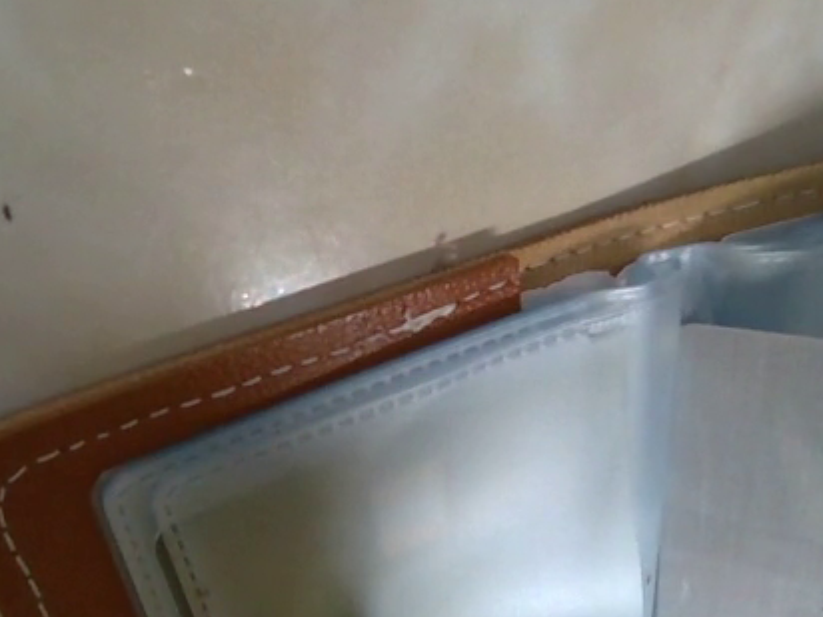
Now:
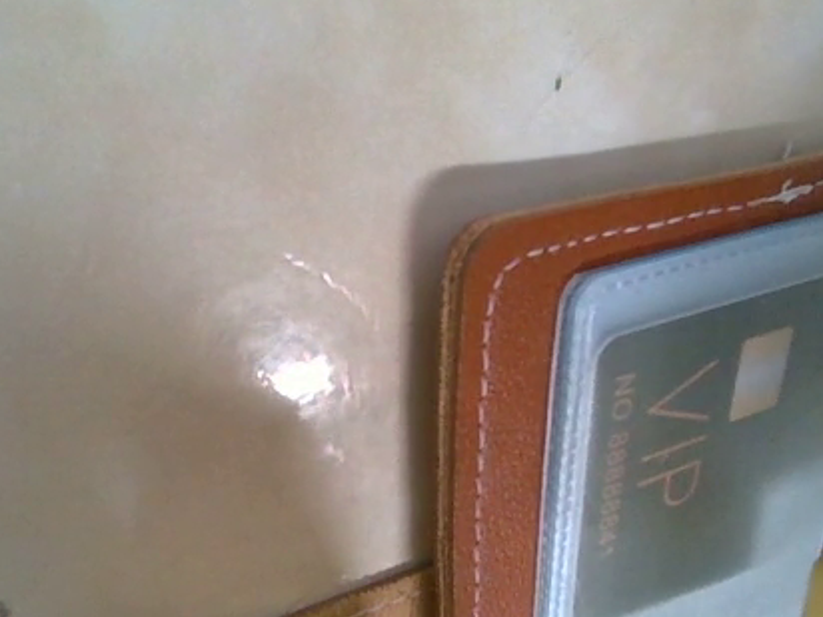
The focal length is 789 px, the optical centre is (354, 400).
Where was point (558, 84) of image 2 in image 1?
[7, 213]
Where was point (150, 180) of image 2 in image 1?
out of view
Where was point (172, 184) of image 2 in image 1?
out of view
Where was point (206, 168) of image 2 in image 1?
out of view
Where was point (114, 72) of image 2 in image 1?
out of view
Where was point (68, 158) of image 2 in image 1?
out of view
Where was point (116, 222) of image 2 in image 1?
out of view
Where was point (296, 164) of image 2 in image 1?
out of view
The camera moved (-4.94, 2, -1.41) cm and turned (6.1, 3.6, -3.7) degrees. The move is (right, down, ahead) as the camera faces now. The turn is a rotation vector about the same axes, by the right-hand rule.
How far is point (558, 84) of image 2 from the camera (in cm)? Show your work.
In image 1: (7, 213)
Lens distortion: small
With the camera's turn undone = (7, 213) rotated by (-6.1, -3.6, 3.7) degrees = (-35, 272)
Disparity in x = -35 − 558 = -593 px
Pixels from centre = -35 − 354 = -389 px
Depth = (focal length × move right − pixels from centre × move ahead) / disparity = (789 × (-4.94) − (-389) × (-1.41)) / (-593) = (-3897.66 − 548.49) / (-593) = -4446.15 / (-593) = 7.5 cm
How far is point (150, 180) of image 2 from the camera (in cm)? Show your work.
In image 1: out of view, so can't triangulate
Depth ≈ 6.0 cm
